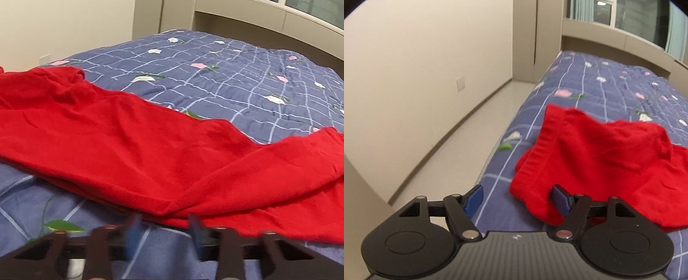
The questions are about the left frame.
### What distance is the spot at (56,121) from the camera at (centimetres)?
About 27.2 cm

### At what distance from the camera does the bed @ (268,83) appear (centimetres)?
About 57.8 cm

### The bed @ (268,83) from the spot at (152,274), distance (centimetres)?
About 57.7 cm

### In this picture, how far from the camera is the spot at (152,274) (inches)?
About 5.6 in

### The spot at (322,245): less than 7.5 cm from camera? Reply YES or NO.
NO

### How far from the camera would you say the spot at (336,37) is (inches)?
About 48.3 in

